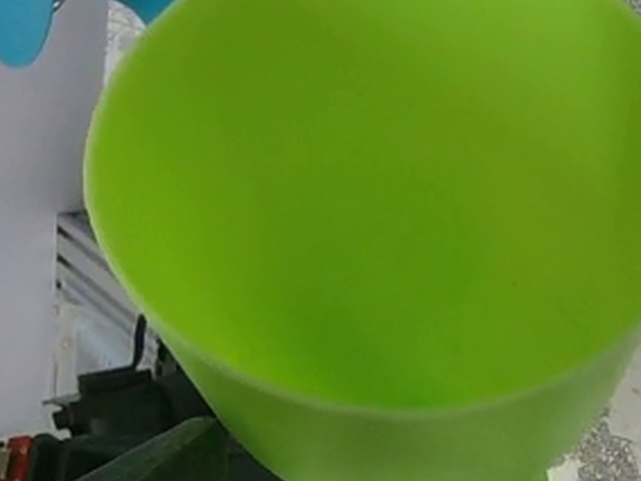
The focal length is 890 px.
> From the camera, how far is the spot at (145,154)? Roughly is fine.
142 millimeters
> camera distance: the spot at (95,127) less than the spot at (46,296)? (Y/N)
Y
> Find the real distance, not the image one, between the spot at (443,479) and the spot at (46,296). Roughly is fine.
911 millimeters
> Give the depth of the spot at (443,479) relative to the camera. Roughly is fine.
120 millimeters
